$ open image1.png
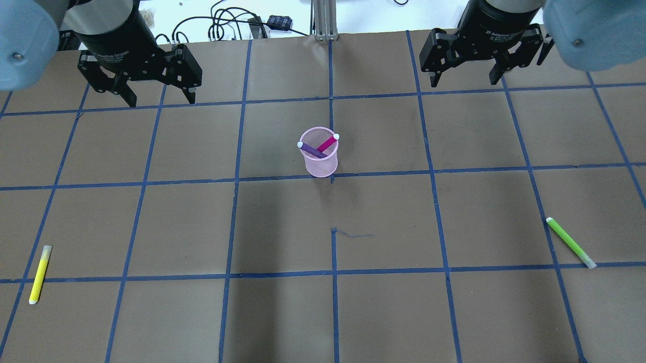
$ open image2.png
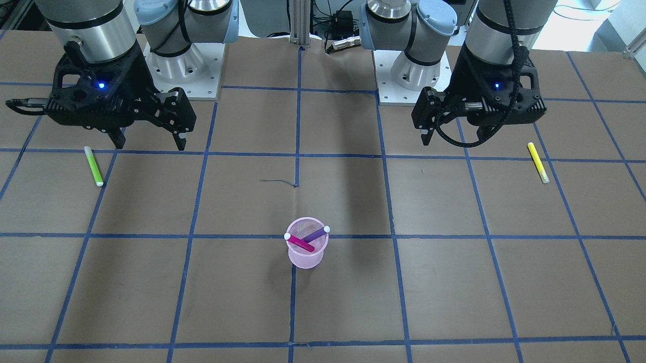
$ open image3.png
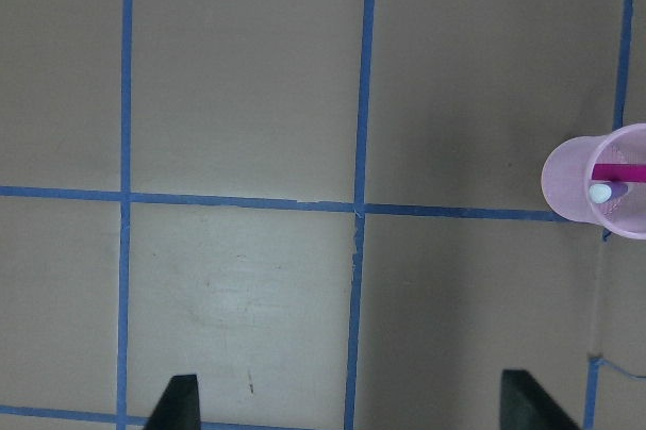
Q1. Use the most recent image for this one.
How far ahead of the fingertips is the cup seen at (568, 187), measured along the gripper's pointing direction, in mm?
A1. About 269 millimetres

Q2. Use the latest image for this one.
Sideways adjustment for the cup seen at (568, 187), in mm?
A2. 207 millimetres to the right

